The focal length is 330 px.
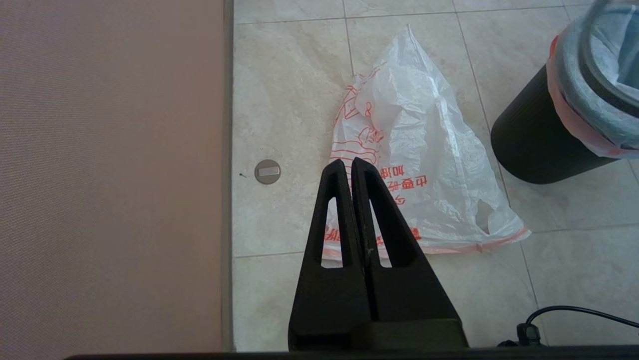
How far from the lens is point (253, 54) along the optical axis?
0.88 meters

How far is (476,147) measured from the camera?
57.9 centimetres

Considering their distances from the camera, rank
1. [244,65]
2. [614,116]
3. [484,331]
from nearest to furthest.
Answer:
[614,116], [484,331], [244,65]

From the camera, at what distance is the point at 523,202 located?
0.73 meters

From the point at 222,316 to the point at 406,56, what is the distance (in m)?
0.60

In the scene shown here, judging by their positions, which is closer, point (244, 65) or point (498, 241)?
point (498, 241)

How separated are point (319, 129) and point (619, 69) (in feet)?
1.94

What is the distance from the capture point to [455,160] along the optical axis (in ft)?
1.91

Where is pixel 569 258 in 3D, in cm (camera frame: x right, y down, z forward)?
(53.8, 15.9, 69.0)

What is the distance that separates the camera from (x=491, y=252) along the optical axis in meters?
0.70

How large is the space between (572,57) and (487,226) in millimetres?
300

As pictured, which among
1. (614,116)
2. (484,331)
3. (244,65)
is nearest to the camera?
(614,116)

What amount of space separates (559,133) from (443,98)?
0.691 ft

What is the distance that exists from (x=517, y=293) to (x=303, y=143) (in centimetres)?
56.5

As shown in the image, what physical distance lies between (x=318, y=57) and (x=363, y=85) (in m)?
0.28

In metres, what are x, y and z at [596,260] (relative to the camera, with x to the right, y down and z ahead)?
(0.594, 0.163, 0.687)

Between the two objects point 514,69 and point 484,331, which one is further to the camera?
point 514,69

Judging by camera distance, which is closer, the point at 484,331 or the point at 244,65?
the point at 484,331

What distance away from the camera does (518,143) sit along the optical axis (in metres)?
0.69

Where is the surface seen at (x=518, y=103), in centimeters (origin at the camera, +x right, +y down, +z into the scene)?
(41.1, -16.3, 66.3)

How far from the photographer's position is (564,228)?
2.330 ft

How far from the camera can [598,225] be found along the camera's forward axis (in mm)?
709

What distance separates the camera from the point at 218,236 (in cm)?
60.7
